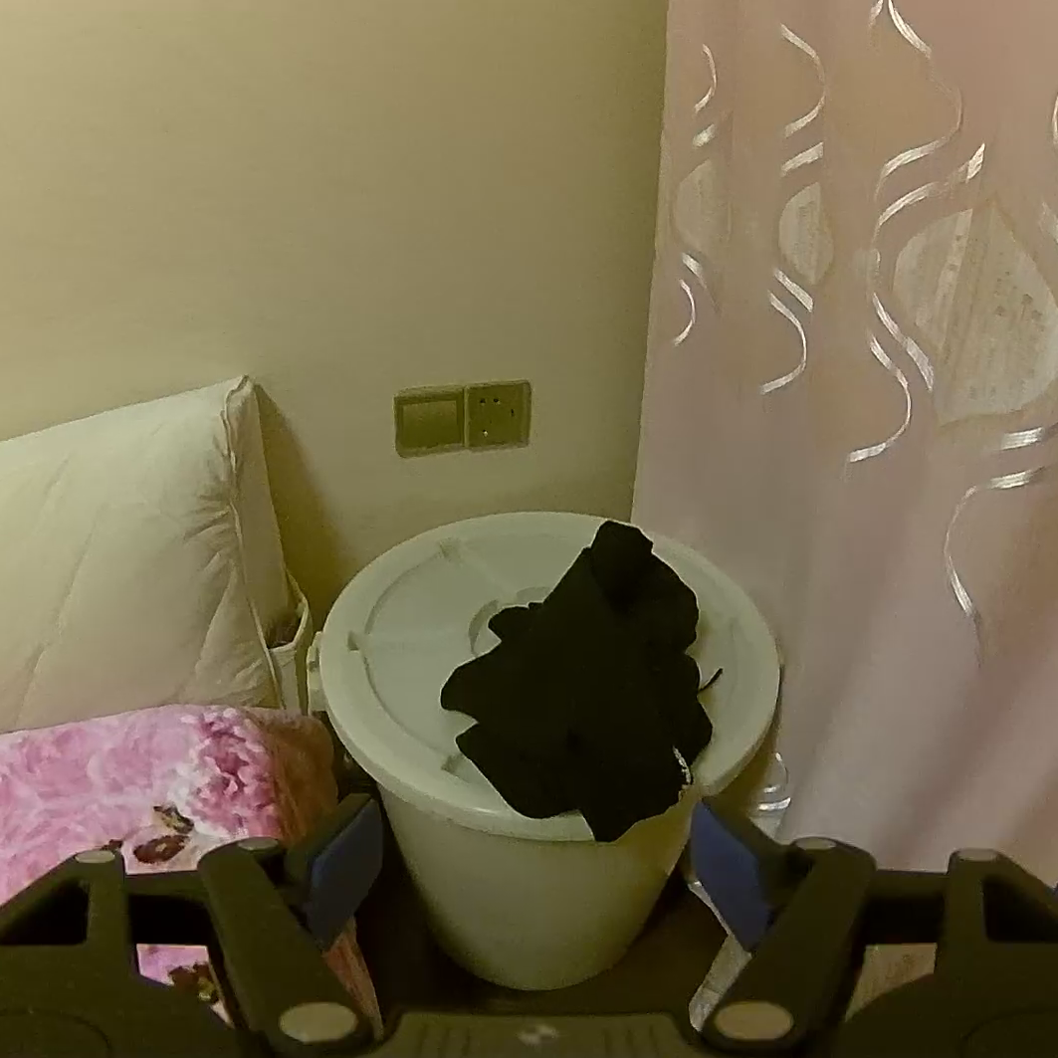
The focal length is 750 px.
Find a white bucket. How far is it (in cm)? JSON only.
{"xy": [531, 905], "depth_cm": 71.5}
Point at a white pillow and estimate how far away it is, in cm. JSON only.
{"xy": [90, 567], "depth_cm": 66.2}
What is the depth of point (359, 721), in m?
0.679
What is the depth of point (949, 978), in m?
0.062
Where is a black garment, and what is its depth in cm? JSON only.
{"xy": [587, 716], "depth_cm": 56.0}
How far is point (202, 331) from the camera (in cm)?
66.9
